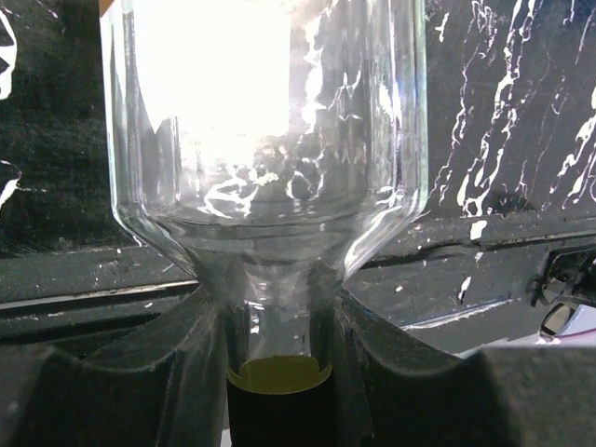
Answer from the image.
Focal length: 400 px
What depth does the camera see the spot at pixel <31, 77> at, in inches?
Approx. 6.1 in.
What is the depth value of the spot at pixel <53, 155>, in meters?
Approx. 0.170 m.
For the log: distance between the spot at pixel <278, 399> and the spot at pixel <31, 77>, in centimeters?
Approx. 15.4 cm.
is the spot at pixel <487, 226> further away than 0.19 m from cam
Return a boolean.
True
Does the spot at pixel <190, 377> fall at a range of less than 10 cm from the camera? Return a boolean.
True
